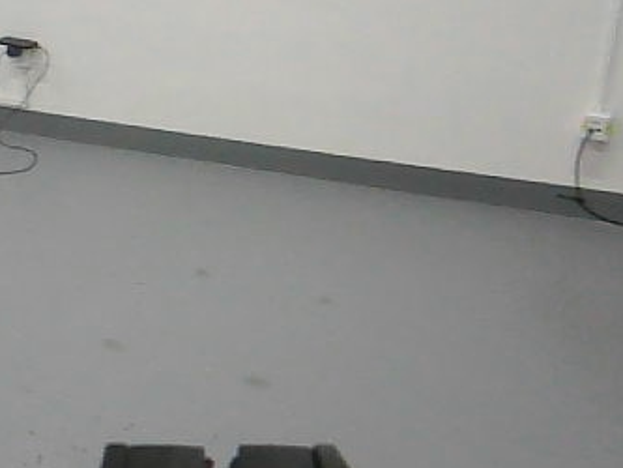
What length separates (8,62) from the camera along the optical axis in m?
3.303

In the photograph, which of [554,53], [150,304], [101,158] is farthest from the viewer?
[101,158]

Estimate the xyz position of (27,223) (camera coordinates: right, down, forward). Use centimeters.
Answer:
(-80.5, -3.0, 258.3)

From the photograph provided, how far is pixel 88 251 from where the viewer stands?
243.8 cm

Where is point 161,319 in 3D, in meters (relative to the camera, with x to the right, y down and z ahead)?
(-0.343, 0.196, 2.112)

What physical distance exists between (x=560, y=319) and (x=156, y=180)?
1357 mm

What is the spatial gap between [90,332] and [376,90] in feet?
4.465

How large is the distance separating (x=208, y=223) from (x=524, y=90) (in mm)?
1025

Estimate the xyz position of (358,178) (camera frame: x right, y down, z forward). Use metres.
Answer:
(0.152, -0.181, 3.097)

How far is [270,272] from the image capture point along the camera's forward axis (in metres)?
2.400

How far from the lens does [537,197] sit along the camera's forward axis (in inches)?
116.58

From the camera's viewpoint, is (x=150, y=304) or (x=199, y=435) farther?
(x=150, y=304)

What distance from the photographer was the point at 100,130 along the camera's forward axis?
10.786 ft

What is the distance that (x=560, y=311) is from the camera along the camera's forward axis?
2.317 m

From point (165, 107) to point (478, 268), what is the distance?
127.7cm

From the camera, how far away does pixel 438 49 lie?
2.900m

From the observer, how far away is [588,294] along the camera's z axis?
2422 millimetres

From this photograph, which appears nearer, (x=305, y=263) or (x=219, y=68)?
(x=305, y=263)

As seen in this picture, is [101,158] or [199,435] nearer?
[199,435]

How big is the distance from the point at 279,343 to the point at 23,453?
0.651 m

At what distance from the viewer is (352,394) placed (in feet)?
6.166

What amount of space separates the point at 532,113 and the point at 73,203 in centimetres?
140.2

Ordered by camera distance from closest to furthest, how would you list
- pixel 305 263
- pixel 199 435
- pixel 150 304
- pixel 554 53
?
pixel 199 435 → pixel 150 304 → pixel 305 263 → pixel 554 53
